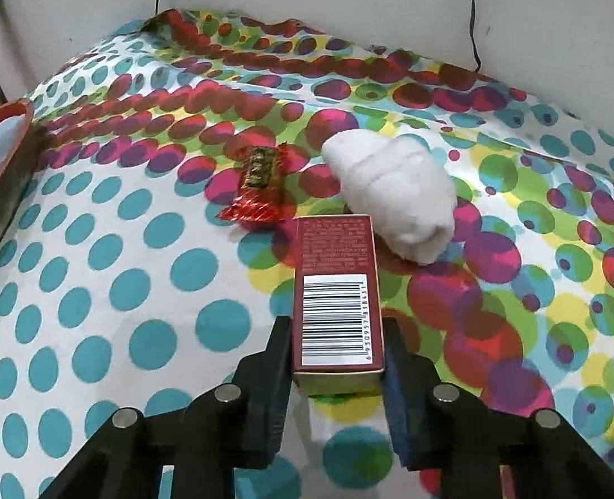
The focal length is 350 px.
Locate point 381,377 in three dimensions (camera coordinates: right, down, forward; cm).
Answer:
(2.2, 3.9, 9.7)

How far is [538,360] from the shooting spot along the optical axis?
11.7 cm

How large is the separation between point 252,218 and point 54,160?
0.221 m

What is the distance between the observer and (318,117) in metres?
0.202

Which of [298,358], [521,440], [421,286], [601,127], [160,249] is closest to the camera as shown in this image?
[521,440]

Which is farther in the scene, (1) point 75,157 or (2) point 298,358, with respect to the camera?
(1) point 75,157

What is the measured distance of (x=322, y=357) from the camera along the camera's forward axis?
98 mm

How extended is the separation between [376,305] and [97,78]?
37.9 cm

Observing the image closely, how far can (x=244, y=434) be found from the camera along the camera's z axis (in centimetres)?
6.9

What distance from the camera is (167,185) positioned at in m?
0.197

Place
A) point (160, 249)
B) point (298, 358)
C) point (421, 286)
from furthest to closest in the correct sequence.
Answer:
1. point (160, 249)
2. point (421, 286)
3. point (298, 358)

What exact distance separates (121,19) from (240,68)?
360mm

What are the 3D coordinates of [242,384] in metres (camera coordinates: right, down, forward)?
(-0.017, 0.035, 0.084)

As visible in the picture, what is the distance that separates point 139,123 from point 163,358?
0.658 feet

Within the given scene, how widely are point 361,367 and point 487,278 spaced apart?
0.085 metres

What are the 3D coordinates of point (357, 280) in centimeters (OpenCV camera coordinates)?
(1.6, 1.0, 11.1)

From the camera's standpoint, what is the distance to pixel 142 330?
0.143m

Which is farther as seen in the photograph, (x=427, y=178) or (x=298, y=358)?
(x=427, y=178)

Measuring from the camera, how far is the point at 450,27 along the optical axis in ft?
0.726

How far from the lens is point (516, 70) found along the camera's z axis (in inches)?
8.43

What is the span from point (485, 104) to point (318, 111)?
13.0cm

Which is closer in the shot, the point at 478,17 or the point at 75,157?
the point at 478,17

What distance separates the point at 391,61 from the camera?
0.838 feet
